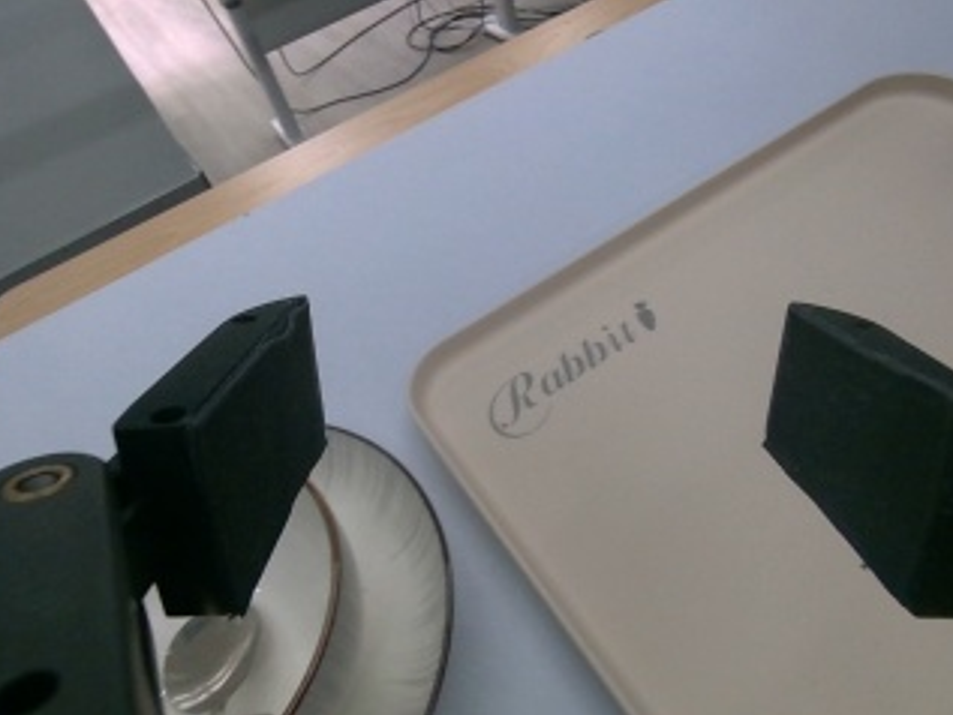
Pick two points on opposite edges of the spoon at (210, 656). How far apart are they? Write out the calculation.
Real size ≈ 2.6 cm
Opposite edges: (172, 644), (247, 669)
Size in pixels = √((247 − 172)² + (669 − 644)²) = 79 px
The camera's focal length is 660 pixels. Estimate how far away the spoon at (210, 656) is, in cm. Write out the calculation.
Depth = focal length × real size / size in pixels = 660 × 2.6 / 79 = 21.7 cm
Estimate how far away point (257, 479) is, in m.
0.086
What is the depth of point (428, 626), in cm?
23.1
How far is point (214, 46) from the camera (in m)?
2.641
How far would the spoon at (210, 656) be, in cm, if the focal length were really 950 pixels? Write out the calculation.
Depth = focal length × real size / size in pixels = 950 × 2.6 / 79 = 31.3 cm
